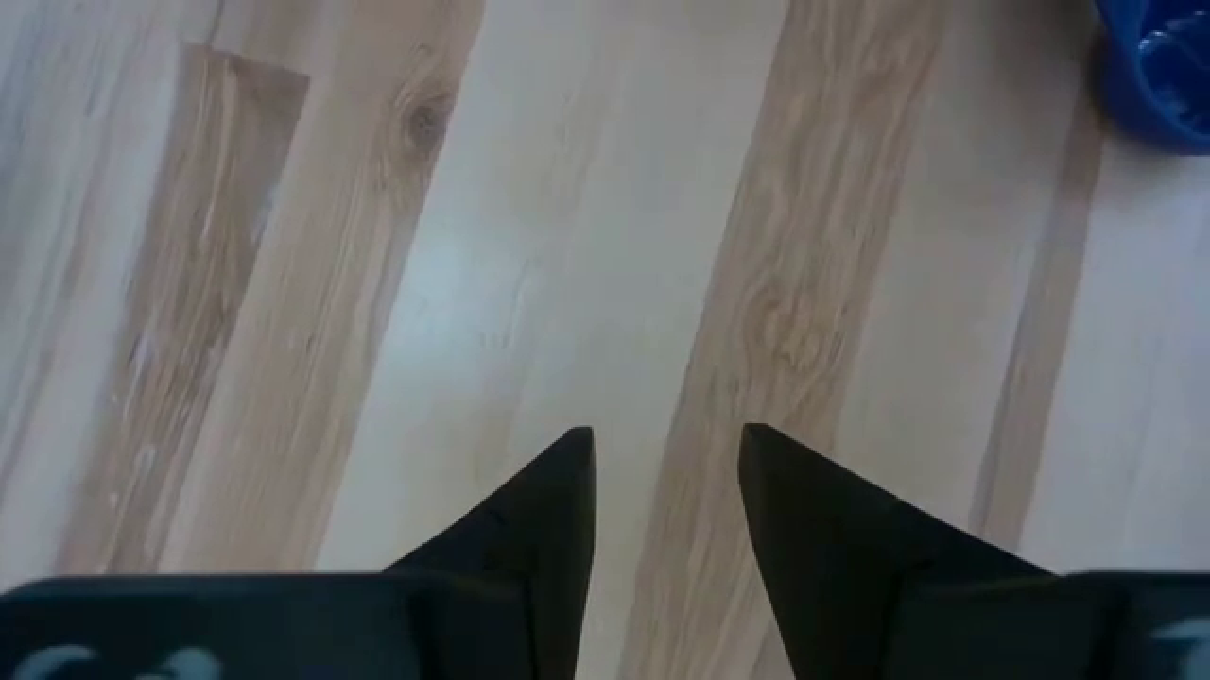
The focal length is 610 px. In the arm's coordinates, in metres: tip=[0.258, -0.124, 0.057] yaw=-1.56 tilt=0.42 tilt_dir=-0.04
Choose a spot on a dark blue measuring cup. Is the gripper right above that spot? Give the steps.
Dark blue measuring cup: pixel (1131, 82)
Spot straight below the gripper: (641, 428)
Gap right in the image: about 0.133 m
Gap up in the image: about 0.094 m
Image right, in the arm's axes = (cos(yaw), sin(yaw)) = (cos(-1.56), sin(-1.56)) = (0.011, -1.000)
Image up, in the arm's axes = (-sin(yaw), cos(yaw)) = (1.000, 0.011)
Move = gap right * image right + gap up * image up = 0.133 * (0.011, -1.000) + 0.094 * (1.000, 0.011) = (0.095, -0.132) m
Goal = tip + move = (0.258, -0.124) + (0.095, -0.132) = (0.353, -0.256) m
Distance to move = sqrt(0.095^2 + (-0.132)^2) = 0.163 m
Lined up (within 0.02 m)? 0.163 >= 0.02, so no
